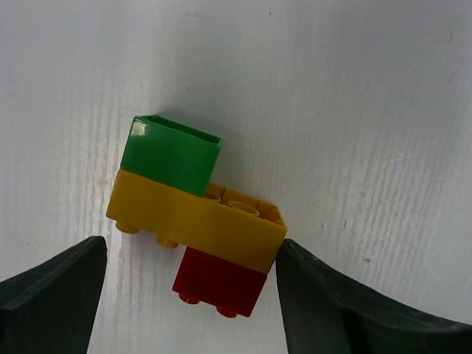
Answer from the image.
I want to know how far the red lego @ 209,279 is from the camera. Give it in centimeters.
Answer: about 14.1 cm
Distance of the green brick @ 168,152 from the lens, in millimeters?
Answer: about 130 mm
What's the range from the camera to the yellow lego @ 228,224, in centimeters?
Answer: about 13.4 cm
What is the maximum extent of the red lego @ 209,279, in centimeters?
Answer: about 3.2 cm
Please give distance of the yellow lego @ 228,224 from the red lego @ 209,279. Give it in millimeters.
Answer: about 23 mm
